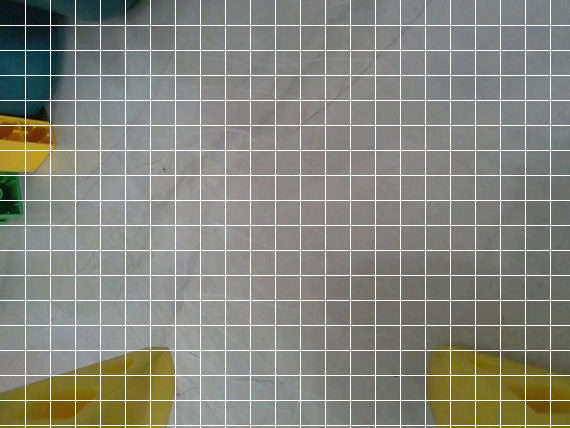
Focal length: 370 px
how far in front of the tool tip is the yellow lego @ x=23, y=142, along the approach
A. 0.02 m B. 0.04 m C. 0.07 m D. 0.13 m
D
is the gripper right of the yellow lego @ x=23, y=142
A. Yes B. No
A
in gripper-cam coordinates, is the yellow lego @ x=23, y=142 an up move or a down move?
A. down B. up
B
